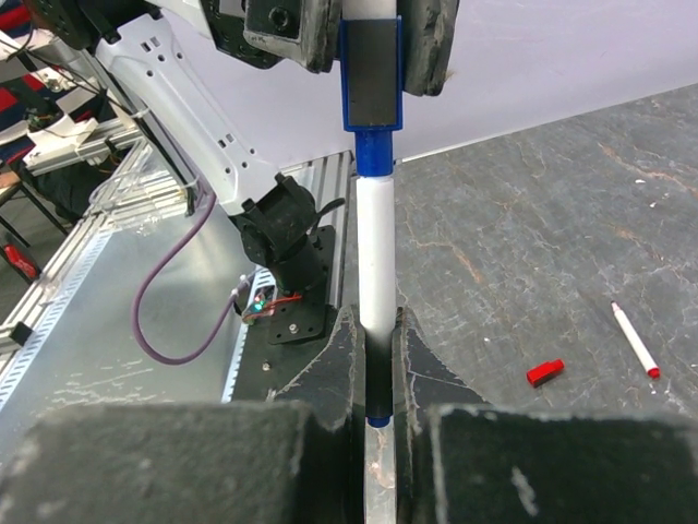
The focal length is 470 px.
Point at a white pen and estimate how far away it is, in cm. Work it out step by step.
Position in the image: (629, 332)
Endpoints: (612, 301), (657, 378)
Size in the image = sqrt((657 - 612)^2 + (378 - 301)^2) = 89 px
Real size: about 8.3 cm
Distance = focal length * real size / size in the image = 470 * 8.3 / 89 = 43.8 cm
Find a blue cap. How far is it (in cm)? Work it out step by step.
Position in the image: (372, 141)
Endpoints: (373, 131), (375, 176)
Size in the image = sqrt((375 - 373)^2 + (176 - 131)^2) = 45 px
Real size: about 1.0 cm
Distance = focal length * real size / size in the image = 470 * 1.0 / 45 = 10.4 cm
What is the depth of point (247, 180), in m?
0.486
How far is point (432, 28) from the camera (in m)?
0.094
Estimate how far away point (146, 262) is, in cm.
76.5
